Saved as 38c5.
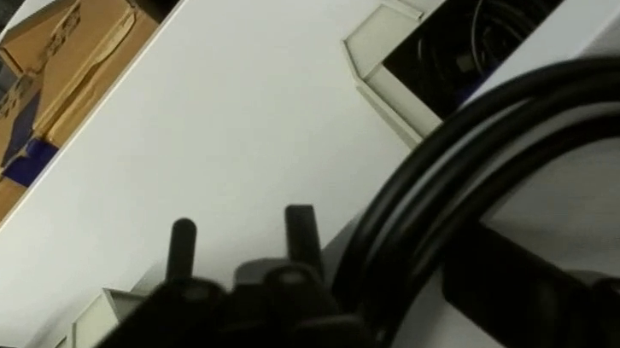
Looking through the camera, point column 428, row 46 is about 424 mm away.
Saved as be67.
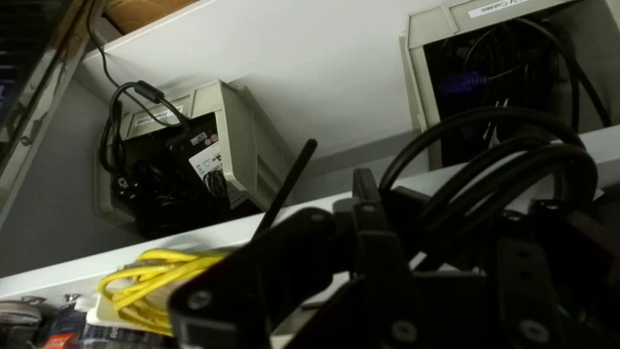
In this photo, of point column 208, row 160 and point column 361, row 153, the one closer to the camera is point column 208, row 160.
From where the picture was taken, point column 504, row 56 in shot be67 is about 399 mm away.
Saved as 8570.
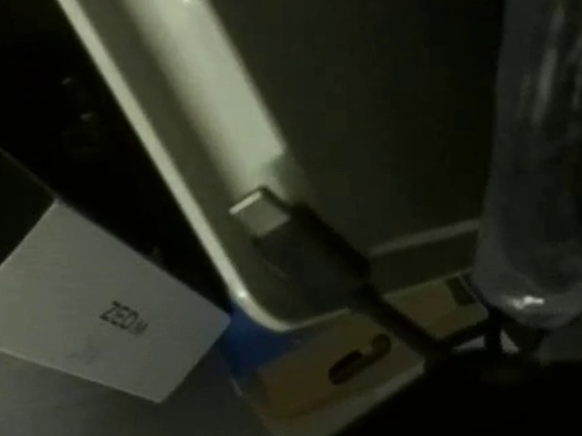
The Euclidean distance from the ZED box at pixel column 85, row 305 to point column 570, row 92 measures 211 mm.
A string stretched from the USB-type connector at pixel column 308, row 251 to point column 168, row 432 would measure 327 mm.
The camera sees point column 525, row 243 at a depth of 170 mm.
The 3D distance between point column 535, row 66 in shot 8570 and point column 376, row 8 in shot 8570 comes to 67 mm.
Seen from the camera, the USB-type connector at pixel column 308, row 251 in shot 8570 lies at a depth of 170 mm.
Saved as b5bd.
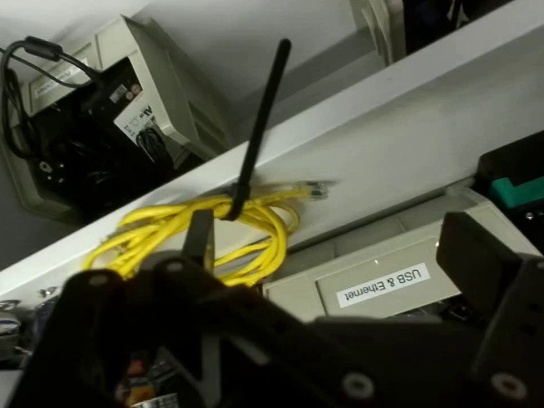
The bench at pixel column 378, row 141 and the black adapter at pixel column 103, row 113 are 308 mm apart.
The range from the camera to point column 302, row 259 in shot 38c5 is 138 mm.
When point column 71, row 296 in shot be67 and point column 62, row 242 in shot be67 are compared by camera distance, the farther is point column 62, row 242 in shot be67.
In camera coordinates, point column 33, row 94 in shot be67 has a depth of 403 mm.
